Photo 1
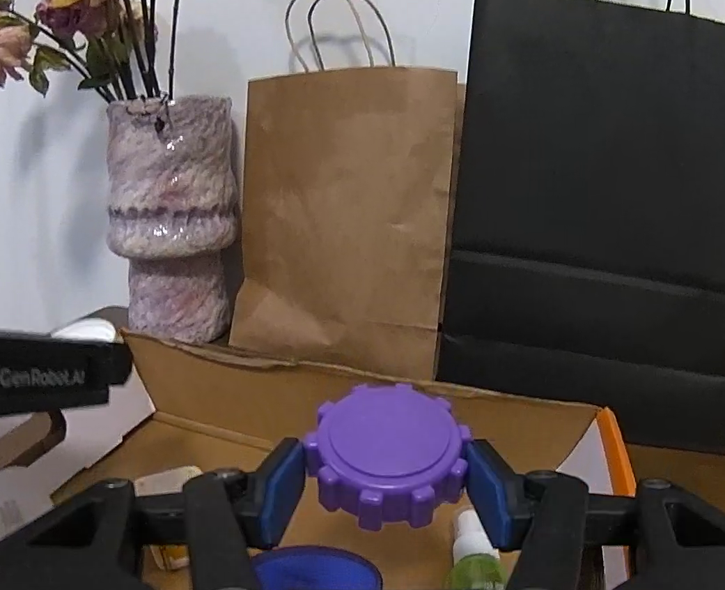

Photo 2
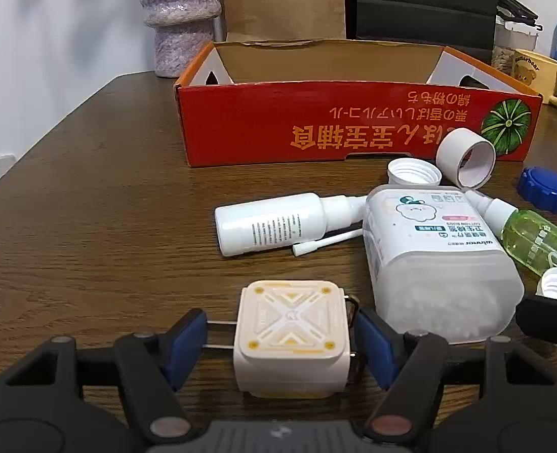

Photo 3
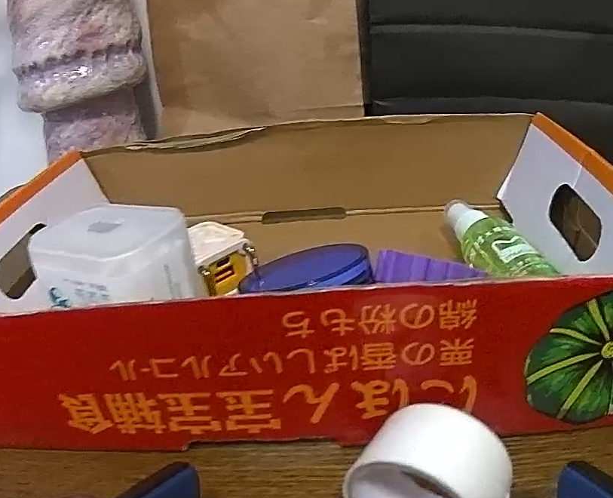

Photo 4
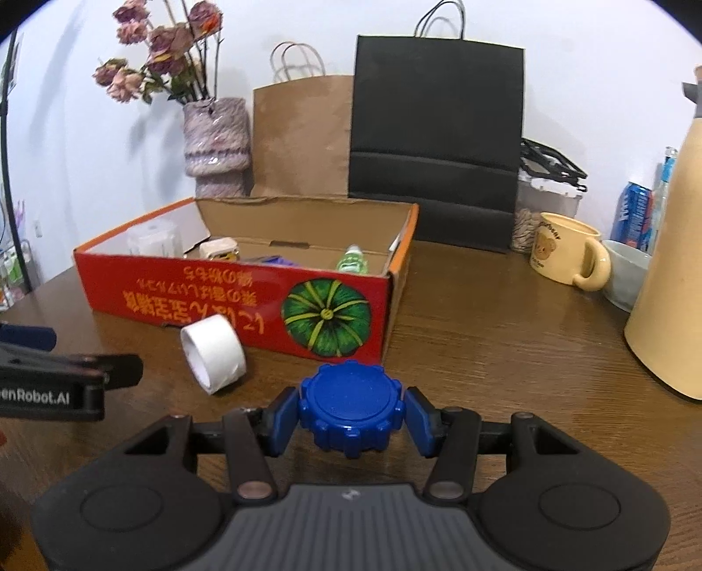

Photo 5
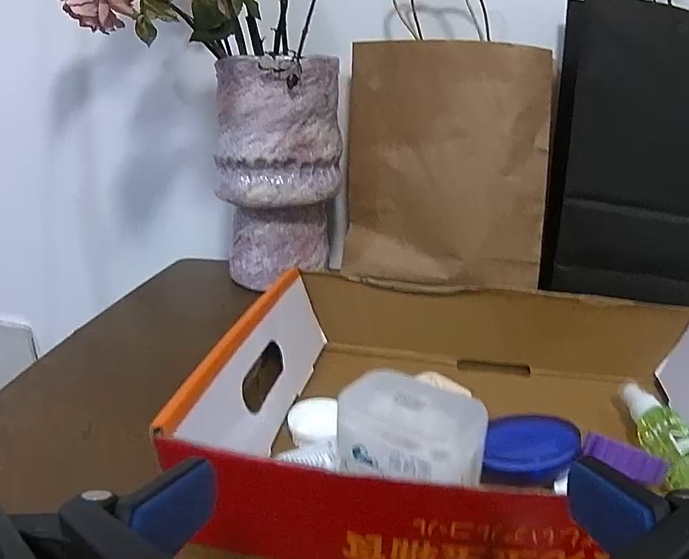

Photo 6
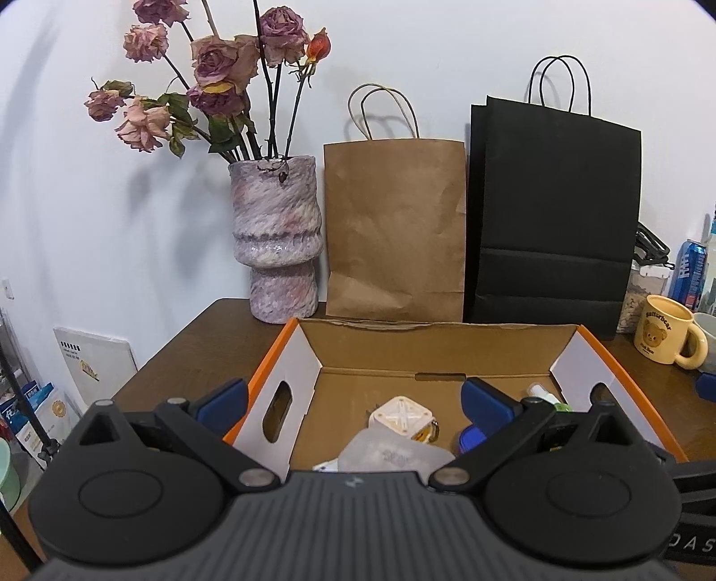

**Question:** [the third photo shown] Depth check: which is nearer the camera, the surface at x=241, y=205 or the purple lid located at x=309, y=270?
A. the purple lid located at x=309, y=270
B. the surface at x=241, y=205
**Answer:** A.

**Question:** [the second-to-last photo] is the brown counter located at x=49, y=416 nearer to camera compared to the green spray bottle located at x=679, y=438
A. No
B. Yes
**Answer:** A.

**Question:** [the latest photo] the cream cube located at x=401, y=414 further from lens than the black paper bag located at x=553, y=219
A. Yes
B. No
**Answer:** B.

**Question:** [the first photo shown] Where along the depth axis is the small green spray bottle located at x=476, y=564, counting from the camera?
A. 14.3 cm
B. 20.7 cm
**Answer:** B.

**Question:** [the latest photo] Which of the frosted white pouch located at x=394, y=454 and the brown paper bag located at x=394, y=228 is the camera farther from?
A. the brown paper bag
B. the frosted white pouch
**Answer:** A.

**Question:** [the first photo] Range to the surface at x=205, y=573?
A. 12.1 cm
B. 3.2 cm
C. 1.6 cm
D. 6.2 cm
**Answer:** D.

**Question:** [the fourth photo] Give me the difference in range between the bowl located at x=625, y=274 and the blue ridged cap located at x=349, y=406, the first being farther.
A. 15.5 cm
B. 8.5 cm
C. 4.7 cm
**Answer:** A.

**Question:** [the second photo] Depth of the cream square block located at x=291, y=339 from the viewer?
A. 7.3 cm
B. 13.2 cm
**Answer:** B.

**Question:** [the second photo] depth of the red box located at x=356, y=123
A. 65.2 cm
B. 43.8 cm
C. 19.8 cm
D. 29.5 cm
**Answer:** D.

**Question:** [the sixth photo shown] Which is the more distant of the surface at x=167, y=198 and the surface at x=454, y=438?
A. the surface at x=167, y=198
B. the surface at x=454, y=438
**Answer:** A.

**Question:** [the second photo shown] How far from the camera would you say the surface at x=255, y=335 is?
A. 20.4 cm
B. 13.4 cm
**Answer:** B.

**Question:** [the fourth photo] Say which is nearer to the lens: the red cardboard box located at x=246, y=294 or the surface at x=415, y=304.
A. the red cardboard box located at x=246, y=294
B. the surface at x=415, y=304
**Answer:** A.

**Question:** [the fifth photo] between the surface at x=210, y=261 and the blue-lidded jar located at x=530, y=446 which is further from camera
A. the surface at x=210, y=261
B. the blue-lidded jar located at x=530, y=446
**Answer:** A.

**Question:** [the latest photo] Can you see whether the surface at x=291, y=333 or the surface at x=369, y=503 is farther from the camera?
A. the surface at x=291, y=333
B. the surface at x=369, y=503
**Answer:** A.

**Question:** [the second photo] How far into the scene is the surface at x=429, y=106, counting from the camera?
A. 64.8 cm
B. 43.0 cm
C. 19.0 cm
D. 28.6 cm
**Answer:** D.

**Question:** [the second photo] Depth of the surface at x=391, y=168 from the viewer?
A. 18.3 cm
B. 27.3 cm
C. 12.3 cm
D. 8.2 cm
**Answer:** B.

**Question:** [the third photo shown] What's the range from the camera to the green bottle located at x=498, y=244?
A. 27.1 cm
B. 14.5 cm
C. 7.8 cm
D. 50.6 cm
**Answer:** A.

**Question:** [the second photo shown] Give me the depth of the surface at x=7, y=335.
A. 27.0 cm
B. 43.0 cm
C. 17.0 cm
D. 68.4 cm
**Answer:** C.

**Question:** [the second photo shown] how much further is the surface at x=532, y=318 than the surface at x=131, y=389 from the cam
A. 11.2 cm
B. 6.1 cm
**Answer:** B.

